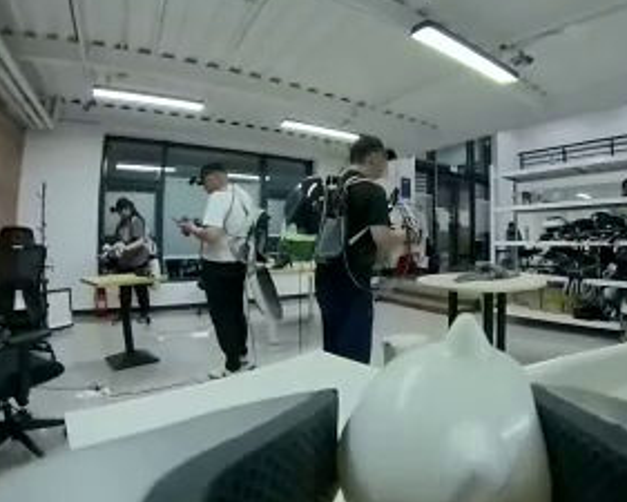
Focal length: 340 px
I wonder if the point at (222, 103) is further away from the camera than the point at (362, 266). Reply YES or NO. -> YES.
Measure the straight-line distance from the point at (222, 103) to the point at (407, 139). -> 2.84 metres.
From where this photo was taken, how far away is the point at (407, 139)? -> 5.02 metres.
